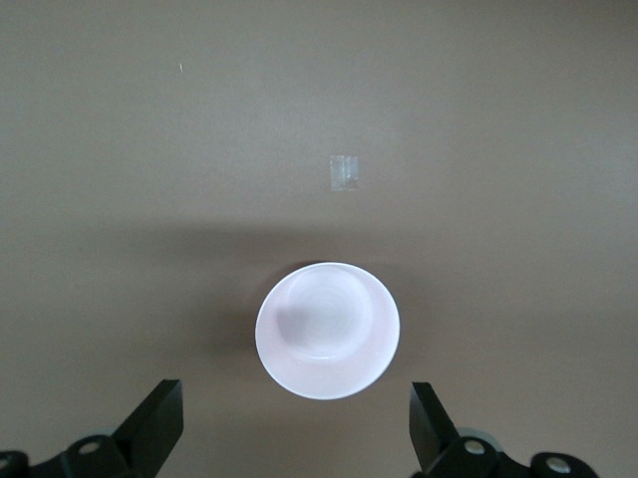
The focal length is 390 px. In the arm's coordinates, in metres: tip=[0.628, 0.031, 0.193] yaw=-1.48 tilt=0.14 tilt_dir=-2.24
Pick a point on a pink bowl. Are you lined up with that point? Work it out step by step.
Pink bowl: at (328, 332)
Where the gripper would land: (289, 274)
Error right in the image: about 0.035 m
Error up in the image: about -0.058 m
Image right, in the arm's axes = (cos(yaw), sin(yaw)) = (cos(-1.48), sin(-1.48)) = (0.091, -0.996)
Image up, in the arm's axes = (-sin(yaw), cos(yaw)) = (0.996, 0.091)
Move = error right * image right + error up * image up = 0.035 * (0.091, -0.996) + (-0.058) * (0.996, 0.091) = (-0.055, -0.040) m
Goal = tip + move = (0.628, 0.031) + (-0.055, -0.040) = (0.573, -0.009) m
Length of the move = sqrt((-0.055)^2 + (-0.040)^2) = 0.068 m
Lined up (within 0.02 m)? 0.068 >= 0.02, so no
